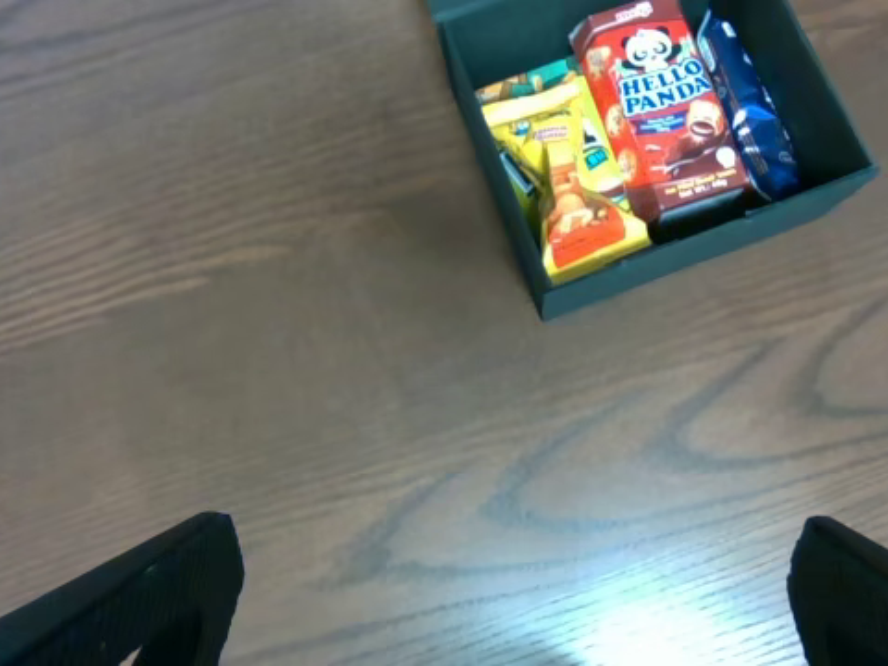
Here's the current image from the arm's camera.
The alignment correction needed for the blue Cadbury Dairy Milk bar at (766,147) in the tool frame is 16 cm to the right and 1 cm up.
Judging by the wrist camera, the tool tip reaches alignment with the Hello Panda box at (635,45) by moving up.
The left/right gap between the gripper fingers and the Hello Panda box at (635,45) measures 8 cm to the right.
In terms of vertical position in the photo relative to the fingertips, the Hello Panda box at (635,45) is further up.
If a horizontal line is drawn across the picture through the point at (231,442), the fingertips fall below it.
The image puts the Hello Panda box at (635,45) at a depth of 38 cm.
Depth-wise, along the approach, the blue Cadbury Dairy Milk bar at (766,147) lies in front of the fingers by 32 cm.
